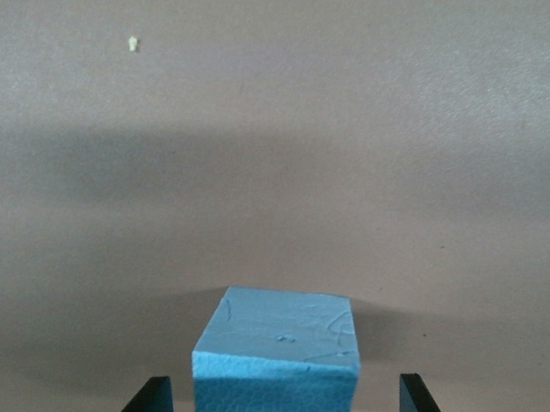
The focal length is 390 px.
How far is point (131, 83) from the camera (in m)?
0.16
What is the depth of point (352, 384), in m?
0.13
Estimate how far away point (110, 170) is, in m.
0.17
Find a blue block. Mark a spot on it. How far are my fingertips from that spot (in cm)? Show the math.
Where the fingertips would meet: pixel (286, 383), depth ≈ 16.4 cm
Blue block: pixel (275, 356), depth ≈ 13.2 cm
Forward = object depth - fingertip depth = 13.2 - 16.4 = -3.2 cm
Right of the fingertips ≈ -0.2 cm
Down from the fingertips ≈ -2.1 cm
Straight-line distance = √(forward² + right² + down²) = √((-3.2)² + (-0.2)² + (-2.1)²) = 3.8 cm
